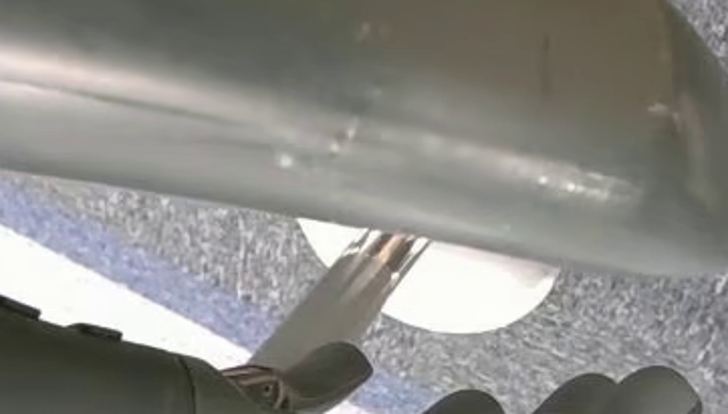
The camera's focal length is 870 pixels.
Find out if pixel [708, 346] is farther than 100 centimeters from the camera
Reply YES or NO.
NO

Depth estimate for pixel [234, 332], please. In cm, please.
113.5 centimeters or so.

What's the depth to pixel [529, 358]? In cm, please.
92.4 centimeters from the camera.

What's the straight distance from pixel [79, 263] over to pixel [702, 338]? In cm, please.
The distance is about 81.5 centimeters.

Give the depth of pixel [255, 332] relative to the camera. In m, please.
1.117 meters.

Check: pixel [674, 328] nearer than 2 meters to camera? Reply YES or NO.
YES

